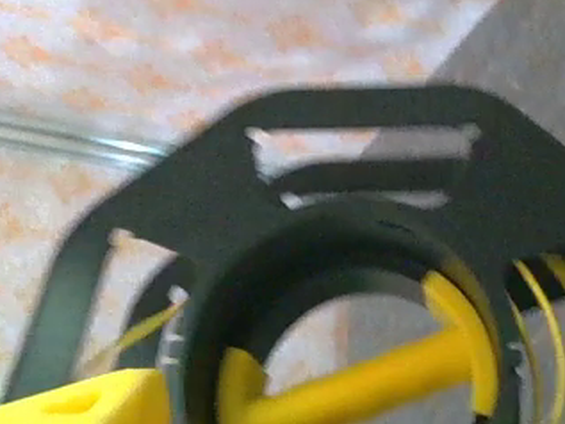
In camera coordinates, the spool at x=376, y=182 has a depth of 0.344 meters.
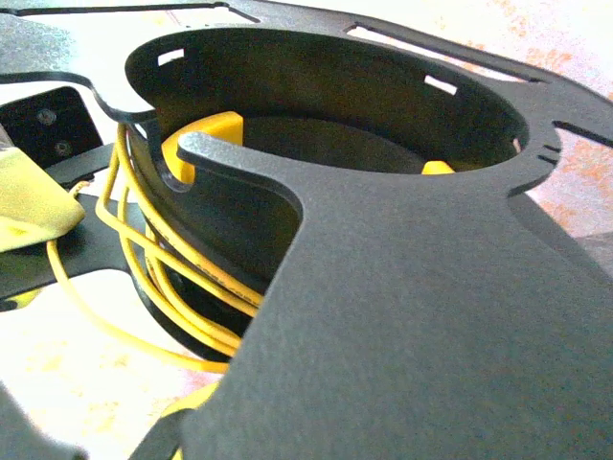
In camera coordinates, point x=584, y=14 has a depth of 0.379 meters.
